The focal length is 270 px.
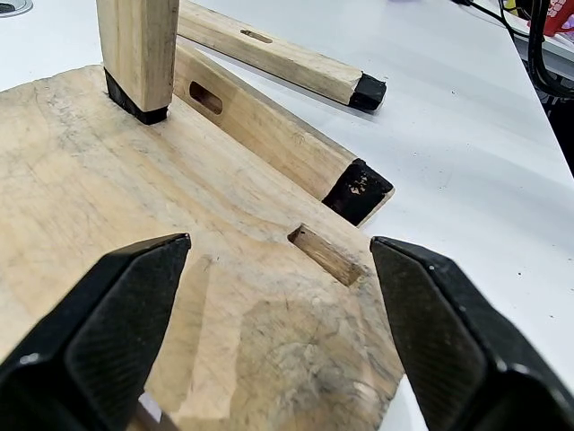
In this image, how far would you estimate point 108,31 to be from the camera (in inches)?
5.23

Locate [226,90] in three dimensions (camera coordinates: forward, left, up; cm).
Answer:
(17.8, 3.9, 9.1)

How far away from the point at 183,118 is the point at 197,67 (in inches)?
1.95

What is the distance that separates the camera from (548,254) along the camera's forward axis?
0.605 ft

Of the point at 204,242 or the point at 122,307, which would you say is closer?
the point at 122,307

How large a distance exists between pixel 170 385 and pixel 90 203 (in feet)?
0.268

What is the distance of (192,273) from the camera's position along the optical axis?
10.4 cm

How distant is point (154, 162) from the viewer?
0.136 meters

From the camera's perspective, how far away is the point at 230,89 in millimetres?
176

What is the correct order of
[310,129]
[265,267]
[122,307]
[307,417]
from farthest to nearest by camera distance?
1. [310,129]
2. [265,267]
3. [307,417]
4. [122,307]

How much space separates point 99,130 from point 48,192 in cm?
4.4

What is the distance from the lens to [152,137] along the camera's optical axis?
5.75 inches

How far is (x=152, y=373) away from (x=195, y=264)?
0.127 feet

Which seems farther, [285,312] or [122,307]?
[285,312]

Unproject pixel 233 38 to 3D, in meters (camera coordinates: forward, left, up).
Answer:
(0.249, 0.049, 0.174)

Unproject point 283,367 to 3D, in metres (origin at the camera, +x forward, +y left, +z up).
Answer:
(0.093, 0.001, -0.047)

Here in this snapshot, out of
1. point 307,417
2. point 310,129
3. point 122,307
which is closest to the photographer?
point 122,307

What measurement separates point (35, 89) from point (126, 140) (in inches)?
2.66

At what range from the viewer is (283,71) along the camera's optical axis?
0.251 m

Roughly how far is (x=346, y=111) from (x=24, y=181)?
233mm

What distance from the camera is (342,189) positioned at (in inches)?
6.24

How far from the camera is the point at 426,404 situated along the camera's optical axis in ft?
0.206
